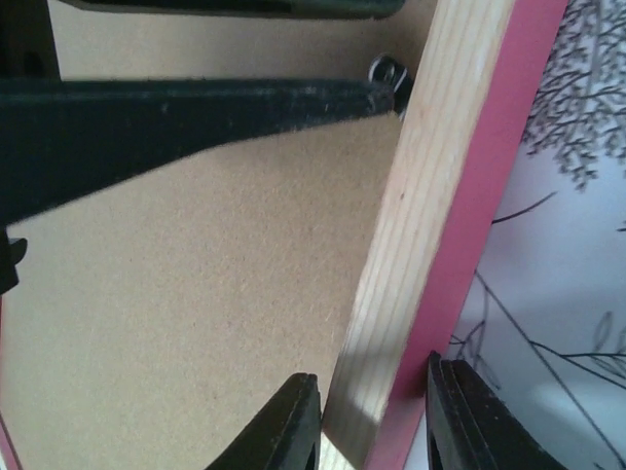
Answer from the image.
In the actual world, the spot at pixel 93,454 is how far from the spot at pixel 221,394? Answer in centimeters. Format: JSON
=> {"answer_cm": 12.8}
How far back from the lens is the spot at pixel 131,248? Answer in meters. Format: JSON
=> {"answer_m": 0.201}
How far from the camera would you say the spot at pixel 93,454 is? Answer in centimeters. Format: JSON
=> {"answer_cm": 23.5}
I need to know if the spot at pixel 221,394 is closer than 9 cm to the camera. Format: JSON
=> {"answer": false}
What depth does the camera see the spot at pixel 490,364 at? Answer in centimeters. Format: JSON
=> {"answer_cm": 8.8}
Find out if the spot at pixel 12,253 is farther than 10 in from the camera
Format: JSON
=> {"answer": false}
